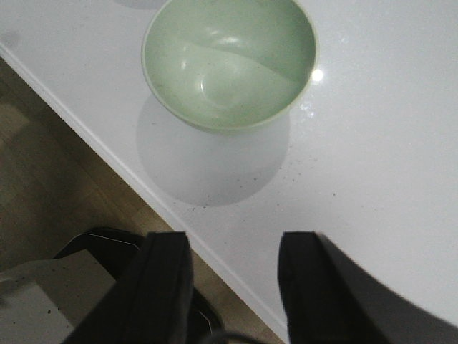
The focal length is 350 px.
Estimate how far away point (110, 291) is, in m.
0.084
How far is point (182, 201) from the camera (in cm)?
29.8
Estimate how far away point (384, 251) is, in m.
0.280
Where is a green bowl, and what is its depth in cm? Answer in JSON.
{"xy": [227, 64], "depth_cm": 31.9}
